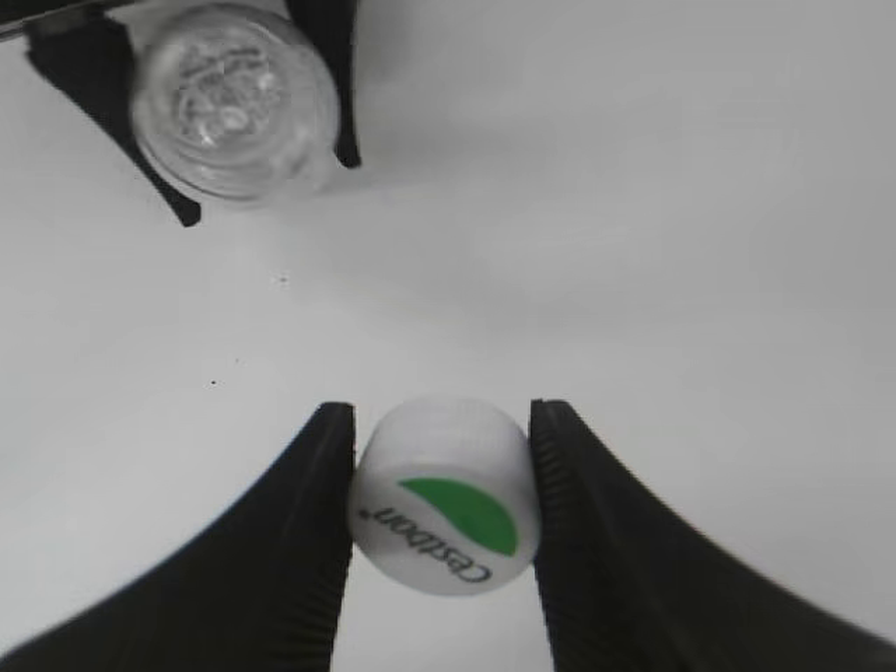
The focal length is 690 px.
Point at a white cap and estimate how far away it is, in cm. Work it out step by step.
Pixel: (441, 499)
Opposite edges: (443, 398), (443, 594)
Apparent span = 594 - 398 = 196 px
Actual span ≈ 3.0 cm
Distance from the camera = focal length × actual span / apparent span = 690 × 3.0 / 196 = 10.6 cm
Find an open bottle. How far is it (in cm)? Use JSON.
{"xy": [234, 100], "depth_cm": 19.5}
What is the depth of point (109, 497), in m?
0.302
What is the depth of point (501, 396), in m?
0.333
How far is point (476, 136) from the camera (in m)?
0.312
